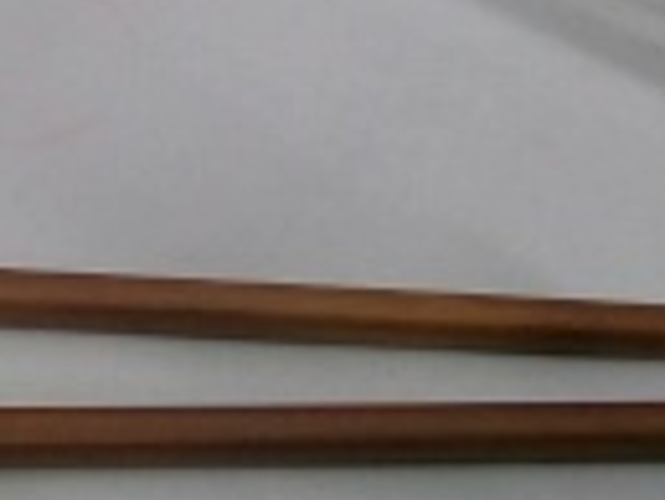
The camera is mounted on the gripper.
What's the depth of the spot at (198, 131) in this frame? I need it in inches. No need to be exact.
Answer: ~7 in
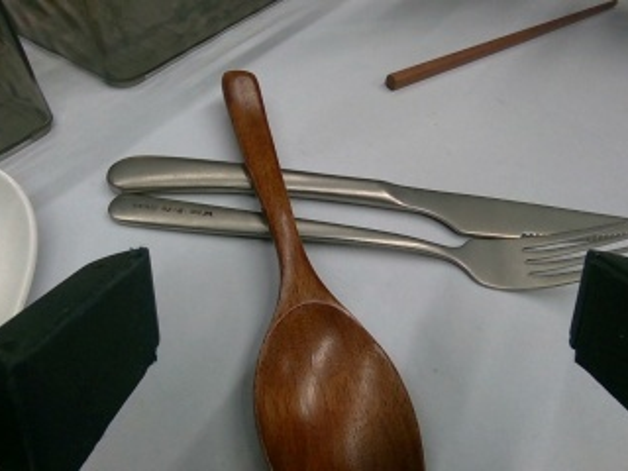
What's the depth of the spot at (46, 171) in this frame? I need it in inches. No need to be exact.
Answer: ~7 in
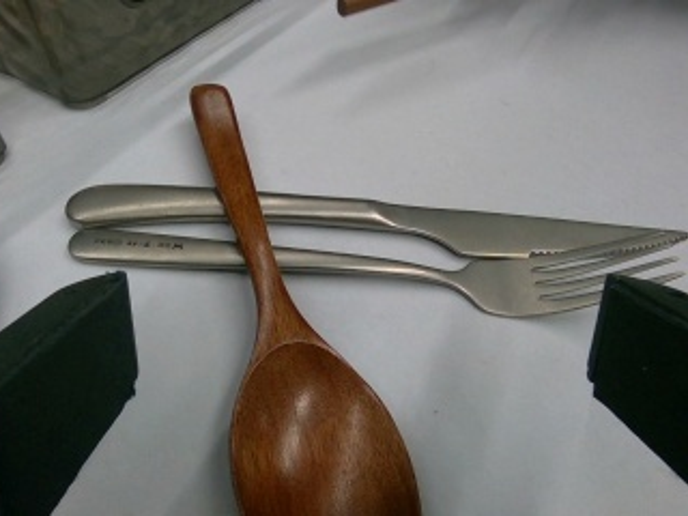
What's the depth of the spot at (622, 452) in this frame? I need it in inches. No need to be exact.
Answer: ~5 in
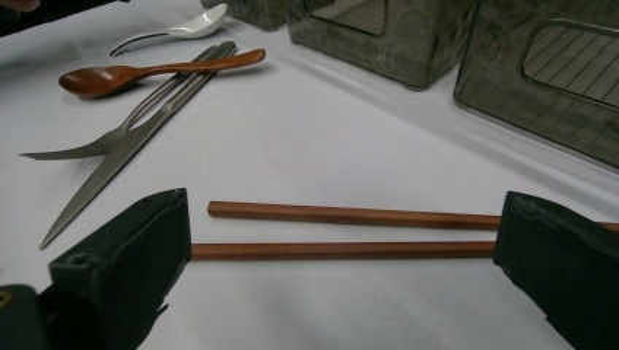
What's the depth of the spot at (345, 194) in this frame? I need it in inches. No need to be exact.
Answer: ~7 in
